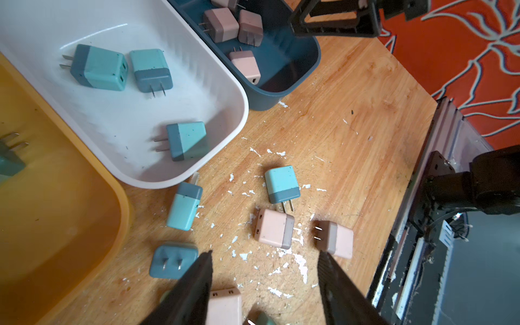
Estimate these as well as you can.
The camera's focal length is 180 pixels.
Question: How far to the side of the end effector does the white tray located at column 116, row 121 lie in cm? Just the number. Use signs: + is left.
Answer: +18.6

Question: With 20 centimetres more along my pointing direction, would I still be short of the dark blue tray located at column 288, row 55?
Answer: Yep.

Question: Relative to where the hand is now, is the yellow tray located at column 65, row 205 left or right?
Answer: left

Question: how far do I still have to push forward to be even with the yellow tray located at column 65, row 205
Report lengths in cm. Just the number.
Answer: 8.8

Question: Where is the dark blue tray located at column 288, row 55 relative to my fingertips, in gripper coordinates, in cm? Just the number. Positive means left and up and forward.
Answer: (-4.9, +9.2, +33.9)

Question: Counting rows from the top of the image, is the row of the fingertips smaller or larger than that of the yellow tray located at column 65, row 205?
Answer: Larger.

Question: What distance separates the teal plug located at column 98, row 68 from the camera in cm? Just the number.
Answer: 21.6

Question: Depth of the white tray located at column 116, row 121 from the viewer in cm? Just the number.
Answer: 23.1

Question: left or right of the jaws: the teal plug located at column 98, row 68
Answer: left

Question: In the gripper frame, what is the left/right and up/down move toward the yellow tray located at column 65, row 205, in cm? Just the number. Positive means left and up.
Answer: (+20.9, -4.3)

